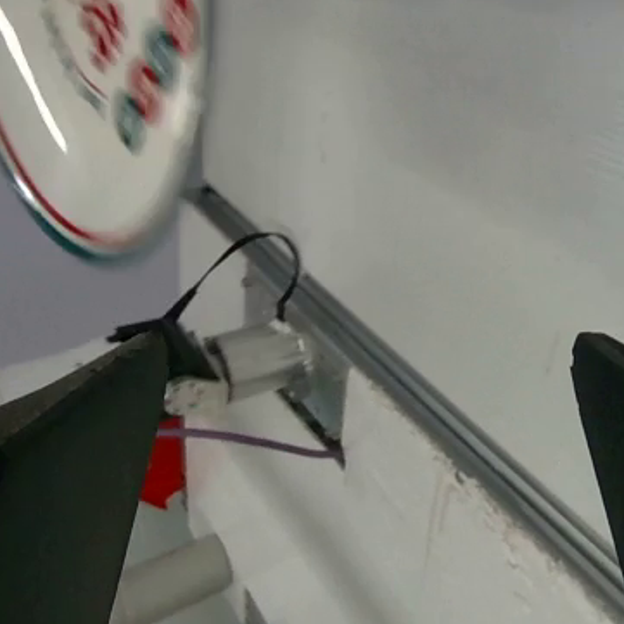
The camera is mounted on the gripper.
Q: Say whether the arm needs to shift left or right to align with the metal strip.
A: Right.
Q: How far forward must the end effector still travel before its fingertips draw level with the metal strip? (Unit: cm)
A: ~8.5 centimetres.
